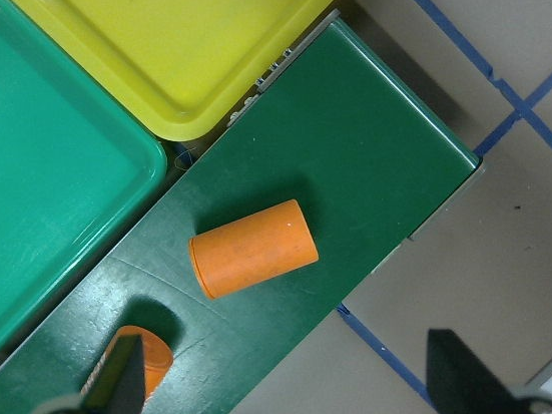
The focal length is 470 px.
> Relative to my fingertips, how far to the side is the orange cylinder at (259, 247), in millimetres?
Left: 4 millimetres.
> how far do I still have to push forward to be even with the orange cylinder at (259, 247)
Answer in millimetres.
152 millimetres.
